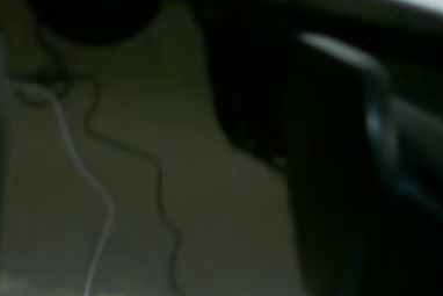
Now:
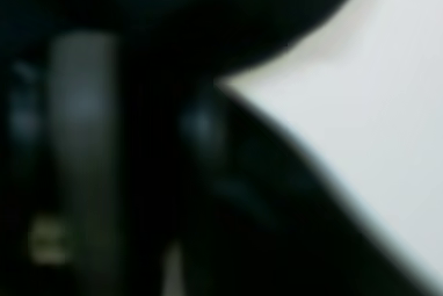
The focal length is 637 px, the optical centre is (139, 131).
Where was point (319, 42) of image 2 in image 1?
out of view
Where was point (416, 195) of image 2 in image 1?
out of view
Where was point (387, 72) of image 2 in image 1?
out of view
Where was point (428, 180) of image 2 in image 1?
out of view
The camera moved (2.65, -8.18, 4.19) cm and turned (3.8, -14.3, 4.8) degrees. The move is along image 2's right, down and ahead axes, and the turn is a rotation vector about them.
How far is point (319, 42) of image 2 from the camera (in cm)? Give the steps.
Same point in image 1: out of view, so can't triangulate
Estimated depth ~ 10.4 cm
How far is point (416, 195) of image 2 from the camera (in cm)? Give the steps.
Same point in image 1: out of view, so can't triangulate
Estimated depth ~ 11.6 cm
